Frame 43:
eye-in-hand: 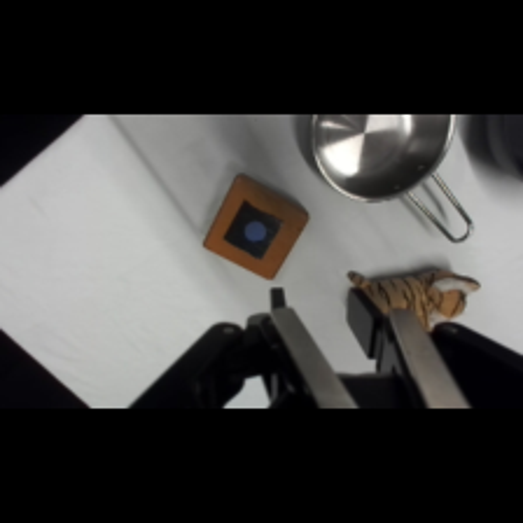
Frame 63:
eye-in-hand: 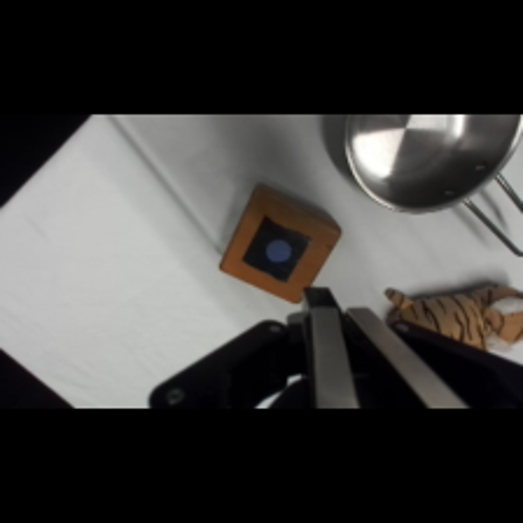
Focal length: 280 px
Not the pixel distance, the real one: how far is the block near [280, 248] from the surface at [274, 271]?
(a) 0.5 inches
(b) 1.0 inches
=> b
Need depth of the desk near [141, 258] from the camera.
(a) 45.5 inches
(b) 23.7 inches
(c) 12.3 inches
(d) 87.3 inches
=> c
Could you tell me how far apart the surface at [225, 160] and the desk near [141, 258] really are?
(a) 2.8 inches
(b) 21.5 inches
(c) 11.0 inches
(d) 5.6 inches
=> d
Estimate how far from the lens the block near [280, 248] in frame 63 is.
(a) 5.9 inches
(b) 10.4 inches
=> b
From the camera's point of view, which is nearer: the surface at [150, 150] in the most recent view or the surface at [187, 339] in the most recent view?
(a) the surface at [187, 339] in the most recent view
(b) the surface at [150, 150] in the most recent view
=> b
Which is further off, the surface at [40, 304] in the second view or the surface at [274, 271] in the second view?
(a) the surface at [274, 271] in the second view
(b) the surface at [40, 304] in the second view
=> b
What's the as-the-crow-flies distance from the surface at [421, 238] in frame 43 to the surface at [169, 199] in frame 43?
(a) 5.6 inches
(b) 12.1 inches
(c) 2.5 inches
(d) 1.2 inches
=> b
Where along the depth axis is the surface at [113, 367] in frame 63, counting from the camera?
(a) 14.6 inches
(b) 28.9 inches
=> a
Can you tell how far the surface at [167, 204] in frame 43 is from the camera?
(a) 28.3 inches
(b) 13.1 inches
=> b
